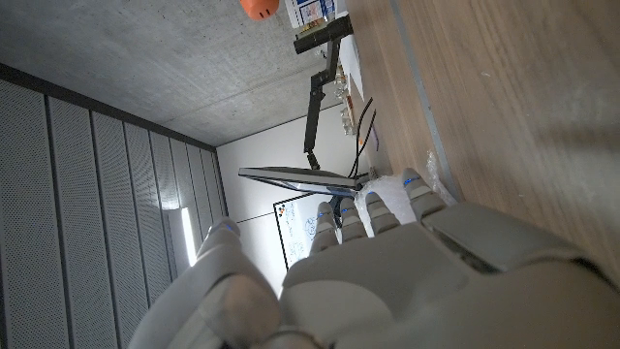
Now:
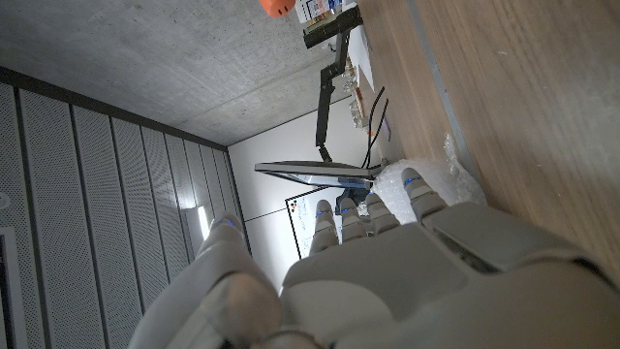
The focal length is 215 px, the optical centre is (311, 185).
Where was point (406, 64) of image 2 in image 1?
[393, 77]
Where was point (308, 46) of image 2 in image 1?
[298, 51]
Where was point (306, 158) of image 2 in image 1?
[294, 164]
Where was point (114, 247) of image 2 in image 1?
[87, 249]
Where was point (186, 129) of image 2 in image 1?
[173, 127]
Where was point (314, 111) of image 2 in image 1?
[304, 117]
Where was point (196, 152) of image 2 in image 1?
[182, 152]
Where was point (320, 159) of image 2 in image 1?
[308, 166]
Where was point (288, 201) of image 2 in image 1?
[276, 205]
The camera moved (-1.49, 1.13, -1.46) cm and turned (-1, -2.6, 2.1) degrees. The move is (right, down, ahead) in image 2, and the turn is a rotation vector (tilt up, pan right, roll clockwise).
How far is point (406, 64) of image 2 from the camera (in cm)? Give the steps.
Match in image 1: (393, 77)
Lens distortion: small, but non-square pixels can throw off triangulation
Estimated depth: about 35.7 cm
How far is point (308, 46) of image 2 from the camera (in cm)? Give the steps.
Match in image 1: (298, 51)
Lens distortion: small, but non-square pixels can throw off triangulation
Estimated depth: about 66.5 cm
